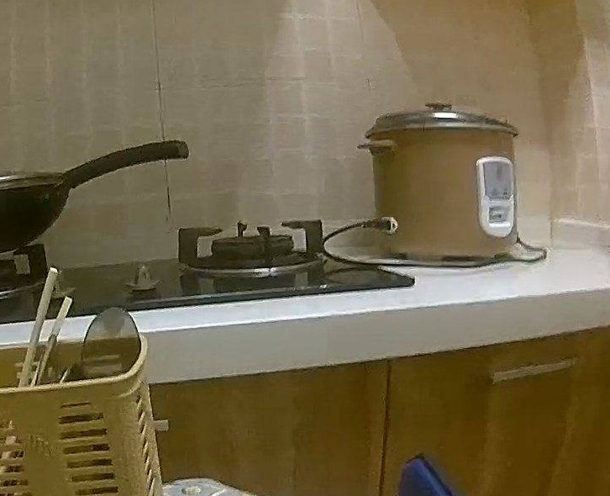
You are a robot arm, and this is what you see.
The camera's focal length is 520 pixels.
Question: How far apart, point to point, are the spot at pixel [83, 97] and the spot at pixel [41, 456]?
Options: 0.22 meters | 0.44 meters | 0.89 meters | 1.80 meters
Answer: 0.89 meters

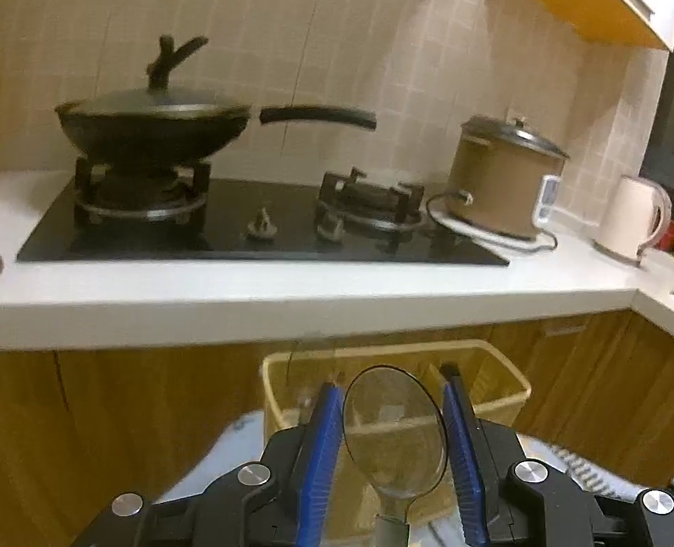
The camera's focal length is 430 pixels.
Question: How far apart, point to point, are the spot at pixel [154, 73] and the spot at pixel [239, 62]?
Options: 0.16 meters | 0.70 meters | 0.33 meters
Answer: 0.33 meters

